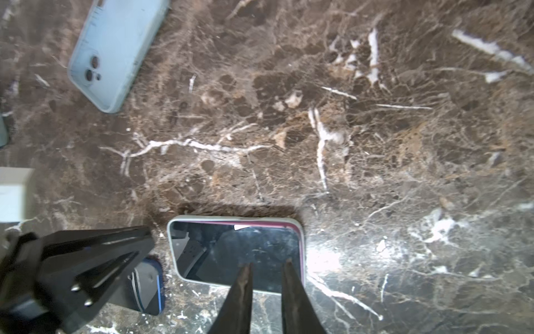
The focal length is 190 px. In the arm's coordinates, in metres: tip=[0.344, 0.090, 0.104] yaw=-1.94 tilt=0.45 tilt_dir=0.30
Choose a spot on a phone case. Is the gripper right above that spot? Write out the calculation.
Phone case: pixel (123, 23)
Where the gripper would land: (292, 207)
Gap right in the image ≈ -0.189 m
Gap up in the image ≈ 0.184 m
Image right, in the arm's axes = (cos(yaw), sin(yaw)) = (cos(-1.94), sin(-1.94)) = (-0.361, -0.933)
Image up, in the arm's axes = (-sin(yaw), cos(yaw)) = (0.933, -0.361)
Move = gap right · image right + gap up · image up = -0.189 · (-0.361, -0.933) + 0.184 · (0.933, -0.361) = (0.240, 0.110) m
Goal = tip + move = (0.344, 0.090) + (0.240, 0.110) = (0.584, 0.200) m
Length of the move = √(0.240² + 0.110²) = 0.264 m
Lined up (within 0.02 m)? 0.264 ≥ 0.02, so no
